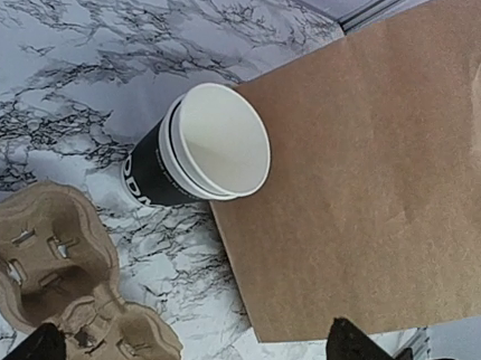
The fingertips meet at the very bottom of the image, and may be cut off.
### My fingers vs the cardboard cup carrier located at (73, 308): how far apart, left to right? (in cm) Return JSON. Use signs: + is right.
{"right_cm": -8.9}

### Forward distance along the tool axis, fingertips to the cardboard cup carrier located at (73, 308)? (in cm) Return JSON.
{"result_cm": 11.9}

